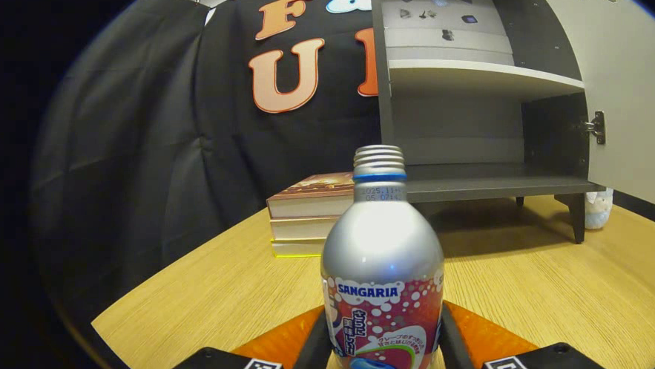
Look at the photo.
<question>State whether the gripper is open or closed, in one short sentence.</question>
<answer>The gripper is open, with its fingers spread to either side.</answer>
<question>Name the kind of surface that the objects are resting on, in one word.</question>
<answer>Table</answer>
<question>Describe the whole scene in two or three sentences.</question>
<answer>A silver Sangaria bottle with a red and purple label stands in front of the gripper on a light wooden table. Behind it are a stack of books and an open grey cabinet with a white-edged shelf. A dark cloth with large orange, white and blue letters hangs in the background.</answer>
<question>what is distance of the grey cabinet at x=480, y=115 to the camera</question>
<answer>The camera is 19.0 inches from the grey cabinet at x=480, y=115.</answer>
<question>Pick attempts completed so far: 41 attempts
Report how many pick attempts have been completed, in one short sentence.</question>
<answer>41 attempts have been completed so far.</answer>
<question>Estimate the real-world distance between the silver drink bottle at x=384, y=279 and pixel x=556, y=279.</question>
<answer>roughly 12.6 inches</answer>
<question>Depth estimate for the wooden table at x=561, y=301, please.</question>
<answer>I'd estimate 5.8 inches.</answer>
